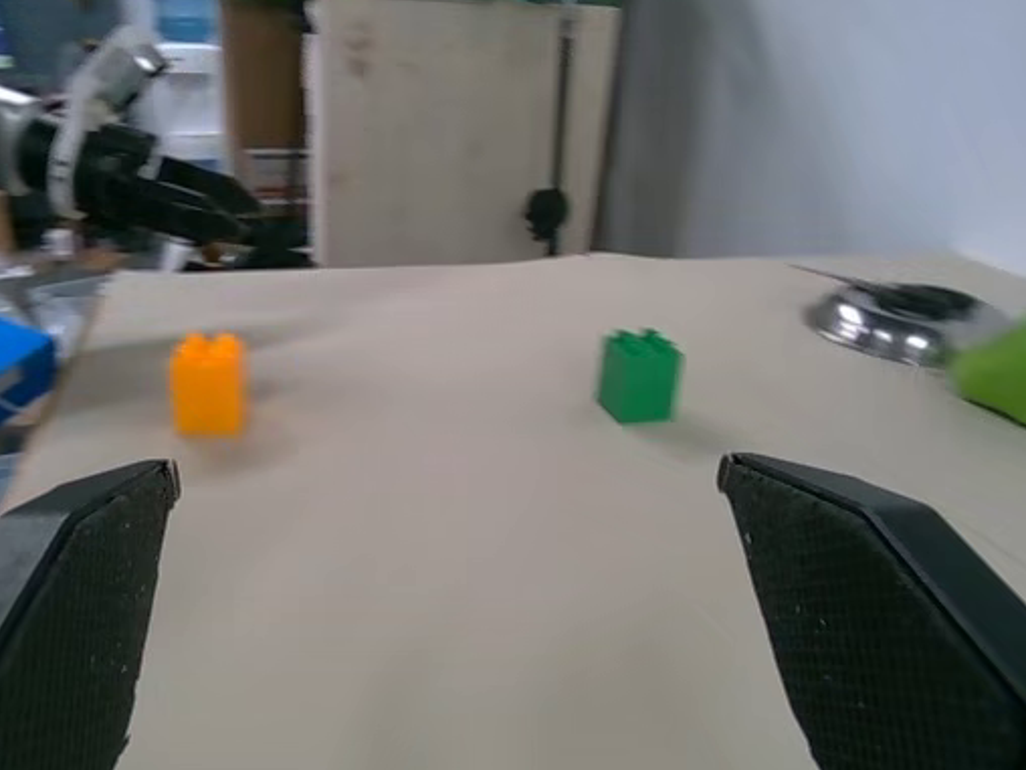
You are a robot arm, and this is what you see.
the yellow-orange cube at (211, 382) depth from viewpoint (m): 0.37
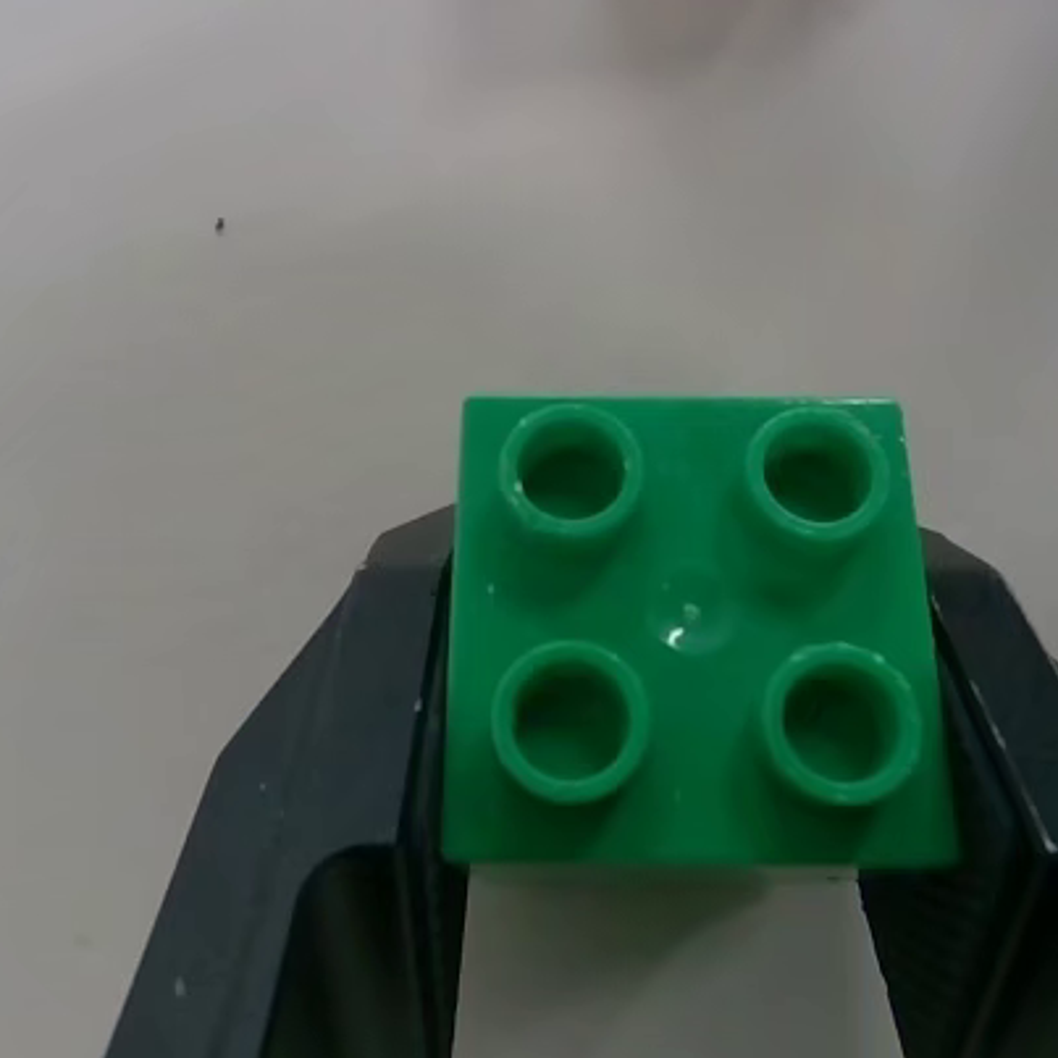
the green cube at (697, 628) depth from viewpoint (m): 0.07
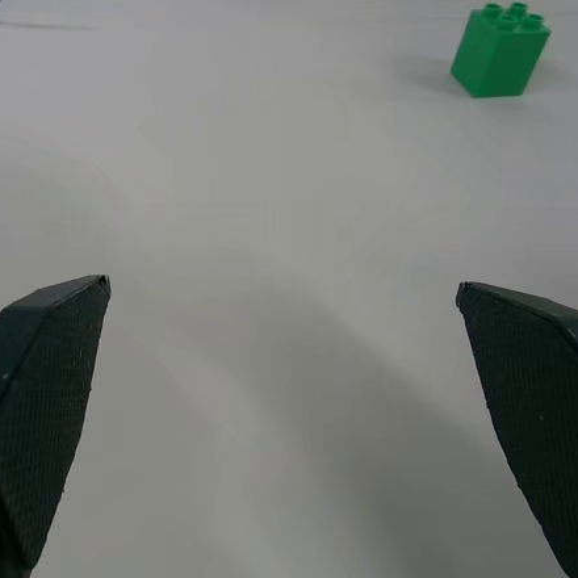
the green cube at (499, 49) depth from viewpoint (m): 0.26
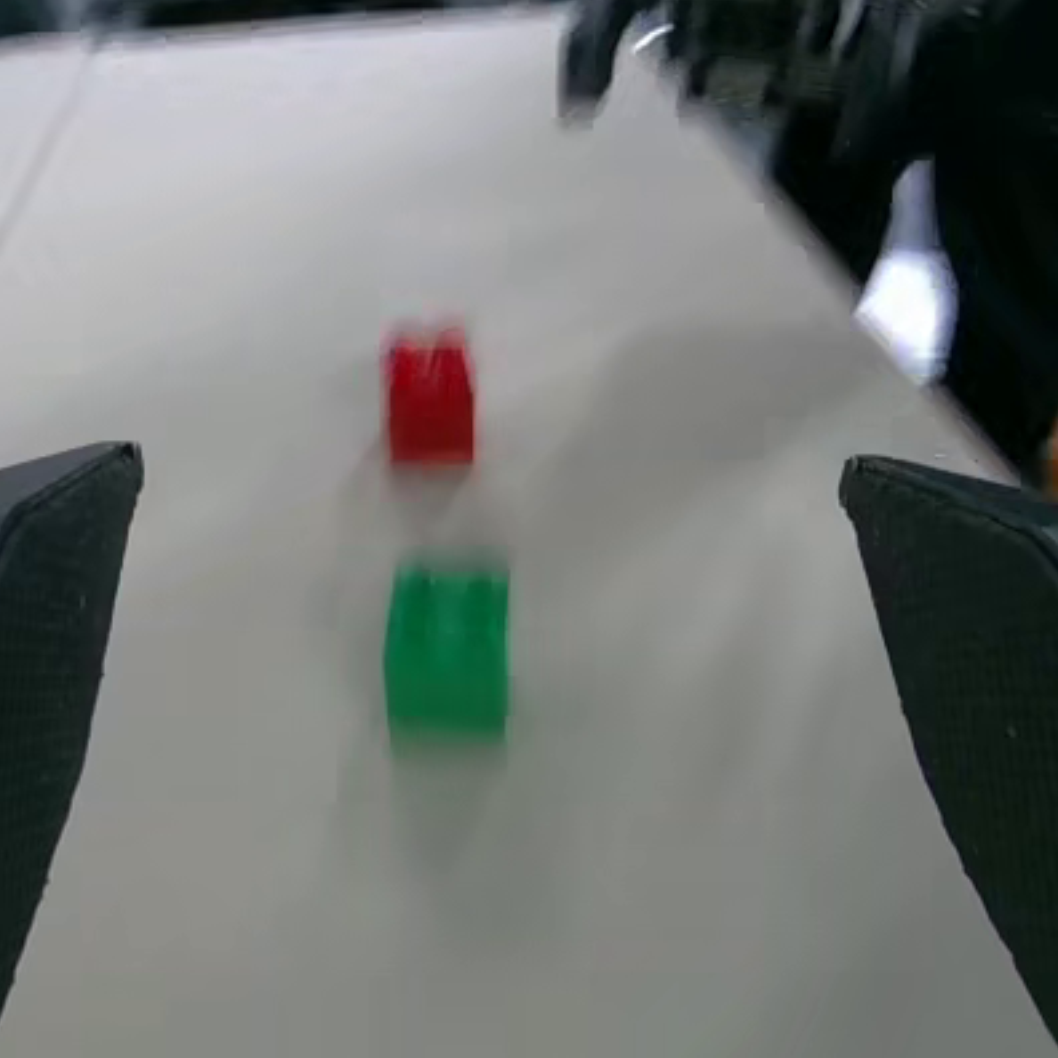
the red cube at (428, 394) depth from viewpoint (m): 0.35
